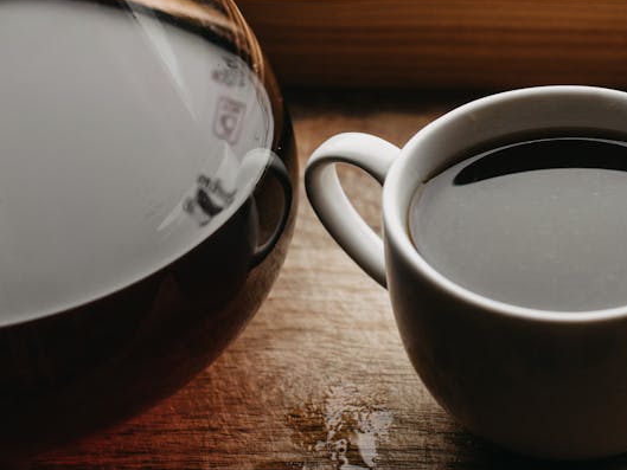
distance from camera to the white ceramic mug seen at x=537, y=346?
0.402 m.
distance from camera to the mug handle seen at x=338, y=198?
0.463 m.
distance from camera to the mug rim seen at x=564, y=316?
0.399 m.
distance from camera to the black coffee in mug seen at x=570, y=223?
0.445 m.
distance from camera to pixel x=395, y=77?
0.600 m.
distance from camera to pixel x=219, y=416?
0.473 m.
